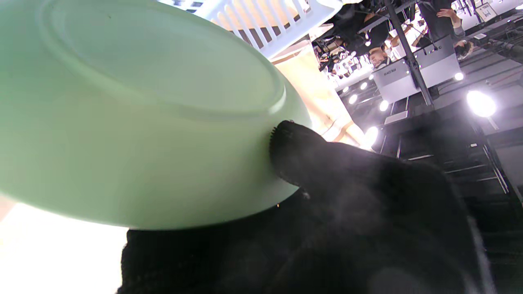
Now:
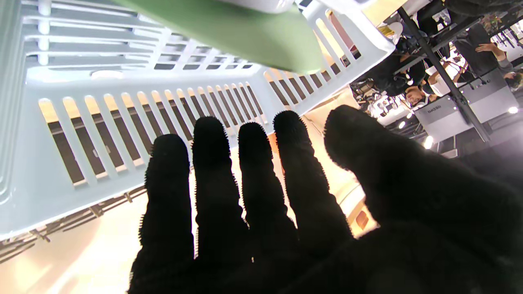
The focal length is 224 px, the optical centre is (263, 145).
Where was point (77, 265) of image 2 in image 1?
[10, 223]
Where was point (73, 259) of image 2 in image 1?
[4, 218]
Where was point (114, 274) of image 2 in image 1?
[54, 230]
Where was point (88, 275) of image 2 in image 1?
[25, 232]
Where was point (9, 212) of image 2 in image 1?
out of view
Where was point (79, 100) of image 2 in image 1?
out of view
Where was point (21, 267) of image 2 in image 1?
out of view
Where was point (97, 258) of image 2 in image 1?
[33, 216]
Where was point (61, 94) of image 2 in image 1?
out of view
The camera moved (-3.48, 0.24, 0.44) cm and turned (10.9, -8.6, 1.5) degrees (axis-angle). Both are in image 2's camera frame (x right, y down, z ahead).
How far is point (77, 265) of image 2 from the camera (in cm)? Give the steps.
In image 1: (10, 223)
Lens distortion: too large to triangulate
Depth by eye: about 37.3 cm
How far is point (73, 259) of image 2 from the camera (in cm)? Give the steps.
In image 1: (4, 218)
Lens distortion: too large to triangulate
Depth by eye: about 37.4 cm
